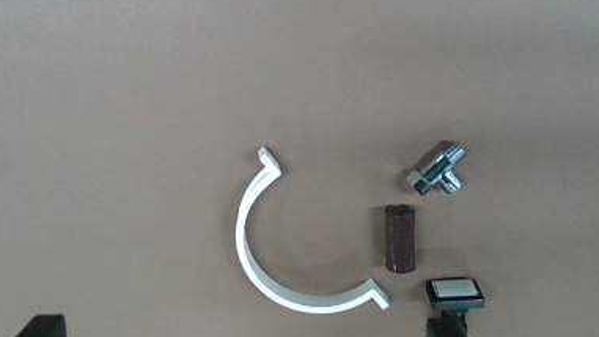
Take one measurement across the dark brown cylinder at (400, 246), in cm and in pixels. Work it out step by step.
Actual span ≈ 6.6 cm
Opposite edges: (400, 205), (400, 273)
Span in the image = 273 − 205 = 68 px
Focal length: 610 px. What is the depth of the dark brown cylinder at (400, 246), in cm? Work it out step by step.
Depth = focal length × actual span ÷ span in the image = 610 × 6.6 ÷ 68 = 59.2 cm
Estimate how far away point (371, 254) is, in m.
0.61
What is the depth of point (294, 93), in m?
0.58
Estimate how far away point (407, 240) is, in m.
0.58
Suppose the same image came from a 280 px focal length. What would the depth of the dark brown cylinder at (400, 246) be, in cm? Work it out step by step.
Depth = focal length × actual span ÷ span in the image = 280 × 6.6 ÷ 68 = 27.2 cm
